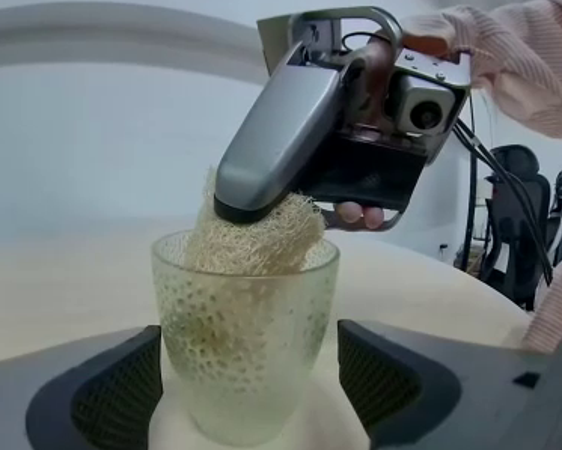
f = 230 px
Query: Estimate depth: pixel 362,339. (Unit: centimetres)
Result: 7.4
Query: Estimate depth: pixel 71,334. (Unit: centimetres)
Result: 14.7
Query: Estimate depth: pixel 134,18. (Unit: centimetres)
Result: 51.9
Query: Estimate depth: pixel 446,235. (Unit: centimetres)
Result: 203.5
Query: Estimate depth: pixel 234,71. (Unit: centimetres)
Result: 81.0
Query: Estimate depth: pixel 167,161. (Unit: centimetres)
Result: 73.9
